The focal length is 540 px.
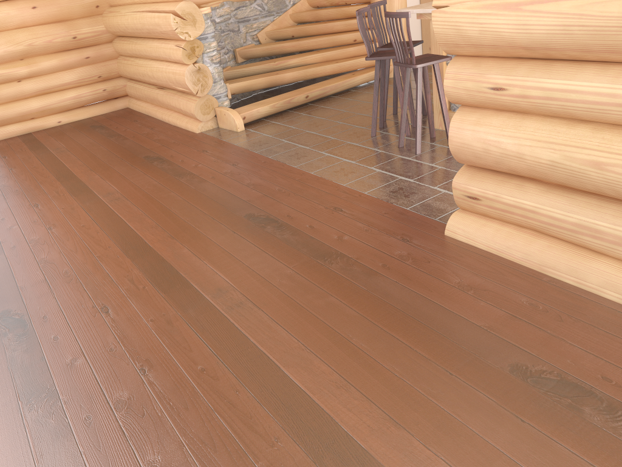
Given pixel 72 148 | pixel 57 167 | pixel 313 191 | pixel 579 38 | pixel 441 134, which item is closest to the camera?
pixel 579 38

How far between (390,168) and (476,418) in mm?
3115

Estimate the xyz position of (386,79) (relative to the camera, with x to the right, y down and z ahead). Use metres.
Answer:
(0.87, -1.79, 6.27)

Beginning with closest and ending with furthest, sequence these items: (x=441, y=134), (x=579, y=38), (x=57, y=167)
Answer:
(x=579, y=38)
(x=441, y=134)
(x=57, y=167)

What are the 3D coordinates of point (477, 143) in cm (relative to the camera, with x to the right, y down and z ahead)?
(103, -55, 332)

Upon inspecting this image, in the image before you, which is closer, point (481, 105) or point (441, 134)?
point (481, 105)

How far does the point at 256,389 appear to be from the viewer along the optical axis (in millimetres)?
2655

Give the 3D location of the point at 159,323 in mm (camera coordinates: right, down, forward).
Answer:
(-928, 552, 3297)

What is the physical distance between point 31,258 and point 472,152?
139 inches

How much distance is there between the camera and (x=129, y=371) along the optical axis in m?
2.92

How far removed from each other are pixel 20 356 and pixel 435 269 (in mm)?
2567

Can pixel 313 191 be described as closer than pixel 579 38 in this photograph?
No

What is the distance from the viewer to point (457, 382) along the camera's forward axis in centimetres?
251

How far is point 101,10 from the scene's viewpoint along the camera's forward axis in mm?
8960

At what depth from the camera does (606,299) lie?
9.47ft

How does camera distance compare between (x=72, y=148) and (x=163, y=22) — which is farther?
(x=72, y=148)

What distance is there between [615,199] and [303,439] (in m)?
2.06

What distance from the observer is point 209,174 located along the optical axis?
18.6 feet

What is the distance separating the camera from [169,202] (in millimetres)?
5118

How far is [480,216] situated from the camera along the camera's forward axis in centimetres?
363

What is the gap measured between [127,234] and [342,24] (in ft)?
18.1

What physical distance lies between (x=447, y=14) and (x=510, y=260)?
1525mm

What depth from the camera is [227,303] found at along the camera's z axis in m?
3.39
